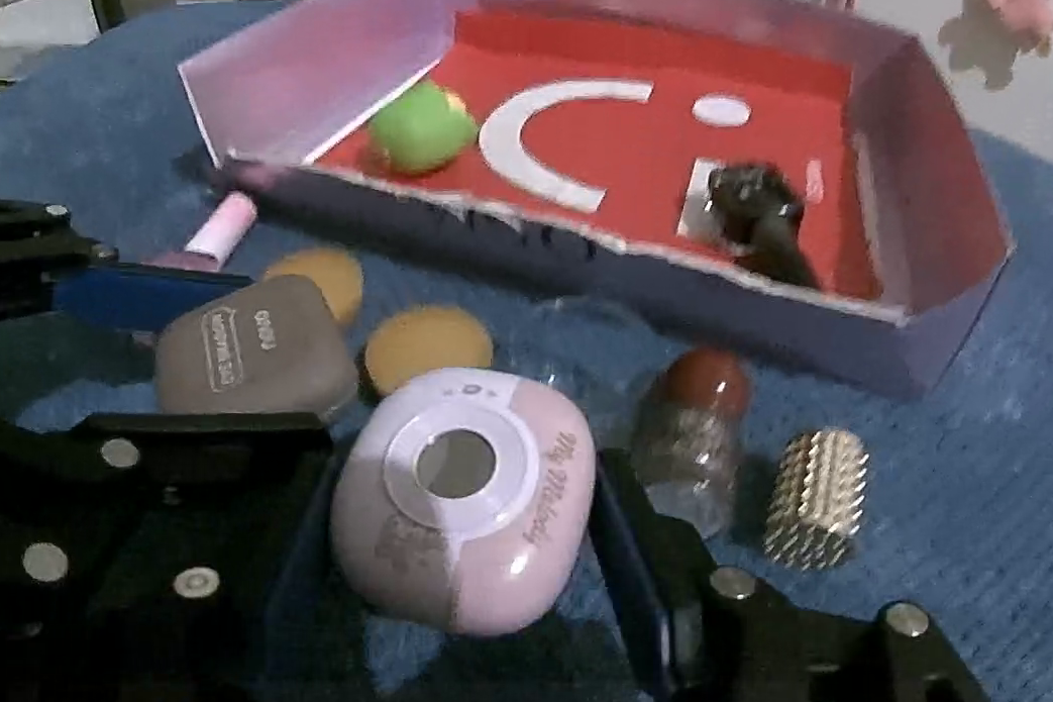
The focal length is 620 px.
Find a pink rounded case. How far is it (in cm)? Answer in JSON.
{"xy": [470, 502], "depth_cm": 9.9}
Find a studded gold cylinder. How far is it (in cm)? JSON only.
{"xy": [819, 497], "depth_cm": 12.9}
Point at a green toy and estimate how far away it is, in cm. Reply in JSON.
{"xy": [420, 128], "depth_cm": 25.6}
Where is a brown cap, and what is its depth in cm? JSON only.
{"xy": [709, 382], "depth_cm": 15.9}
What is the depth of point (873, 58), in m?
0.278
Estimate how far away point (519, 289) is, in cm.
22.3
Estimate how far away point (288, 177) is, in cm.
23.0
